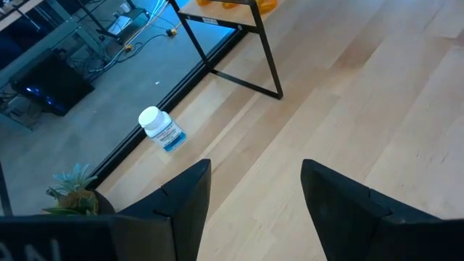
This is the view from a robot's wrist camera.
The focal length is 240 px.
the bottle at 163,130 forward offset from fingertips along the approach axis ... 28.7 centimeters
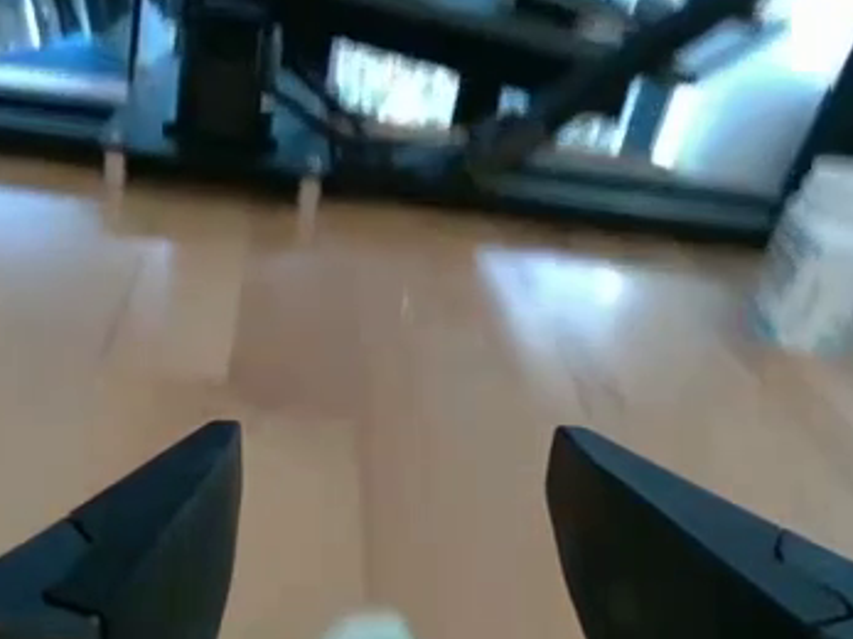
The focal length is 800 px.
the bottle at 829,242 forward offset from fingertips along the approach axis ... 25.1 centimeters
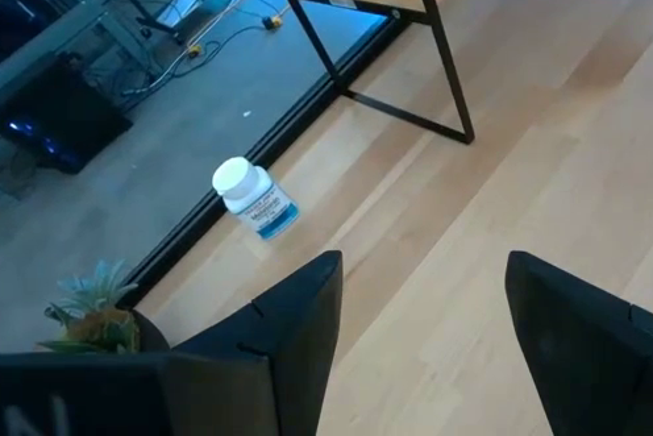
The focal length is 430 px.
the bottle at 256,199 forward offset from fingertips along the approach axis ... 28.6 centimeters
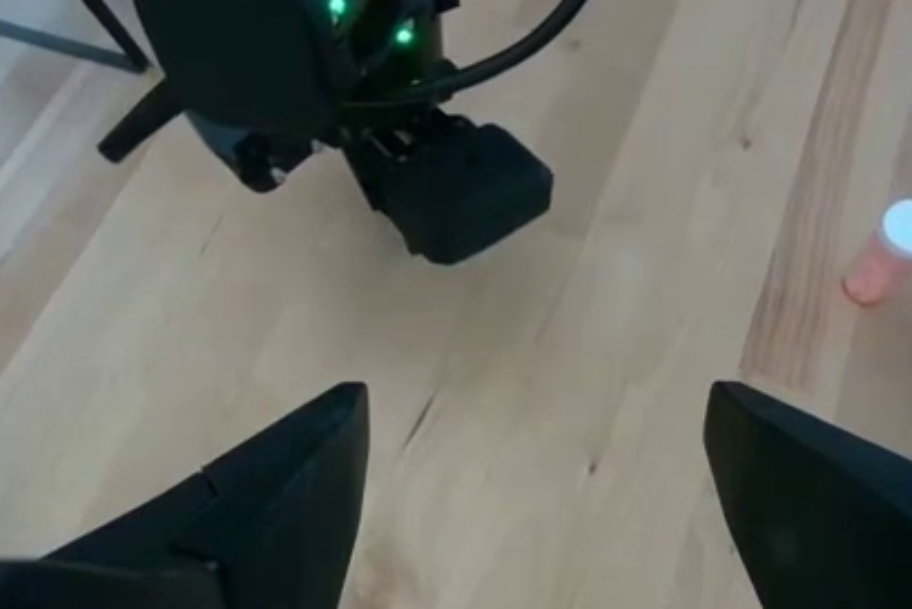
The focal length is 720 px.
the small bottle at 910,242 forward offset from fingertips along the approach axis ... 19.7 centimeters
